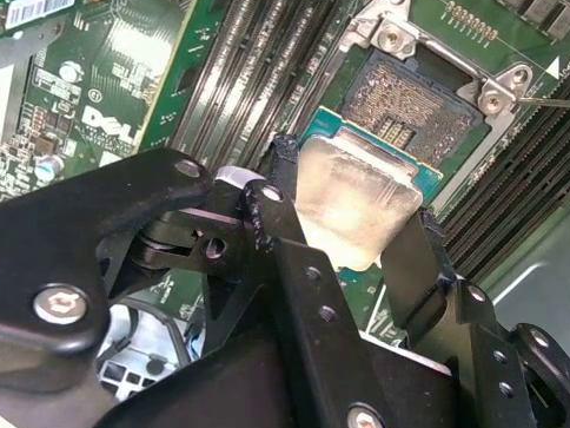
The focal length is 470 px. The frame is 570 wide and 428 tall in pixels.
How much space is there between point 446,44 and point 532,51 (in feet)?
0.105

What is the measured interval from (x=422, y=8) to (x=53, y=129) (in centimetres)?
15.2

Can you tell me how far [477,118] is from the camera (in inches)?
6.99

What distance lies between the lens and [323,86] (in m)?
0.178

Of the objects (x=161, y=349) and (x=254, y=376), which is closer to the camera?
(x=254, y=376)

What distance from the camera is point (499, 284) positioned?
22.3 cm

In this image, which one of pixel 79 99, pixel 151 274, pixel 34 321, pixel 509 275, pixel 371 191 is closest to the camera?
pixel 34 321

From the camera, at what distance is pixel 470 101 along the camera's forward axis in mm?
176

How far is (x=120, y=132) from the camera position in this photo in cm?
19.7

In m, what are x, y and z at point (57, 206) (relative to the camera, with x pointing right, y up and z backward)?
(-0.037, 0.001, -0.078)

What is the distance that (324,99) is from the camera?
0.181 metres

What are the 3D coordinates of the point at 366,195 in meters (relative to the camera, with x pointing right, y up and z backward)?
(0.026, 0.006, -0.145)

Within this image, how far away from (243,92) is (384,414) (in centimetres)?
14.3

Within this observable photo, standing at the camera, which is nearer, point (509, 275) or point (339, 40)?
point (339, 40)

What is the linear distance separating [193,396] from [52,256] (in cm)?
2.8

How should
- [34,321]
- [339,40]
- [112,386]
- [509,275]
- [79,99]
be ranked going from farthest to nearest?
[112,386] > [509,275] > [79,99] > [339,40] > [34,321]

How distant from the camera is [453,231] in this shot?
8.24 inches

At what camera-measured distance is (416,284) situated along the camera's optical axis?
13.1 centimetres

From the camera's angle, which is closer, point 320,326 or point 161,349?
point 320,326

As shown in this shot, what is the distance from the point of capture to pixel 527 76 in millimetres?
170

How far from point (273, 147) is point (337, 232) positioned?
36 mm

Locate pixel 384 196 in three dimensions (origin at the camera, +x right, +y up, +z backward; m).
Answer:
(0.031, 0.005, -0.144)

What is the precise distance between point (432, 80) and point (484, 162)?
0.143 feet
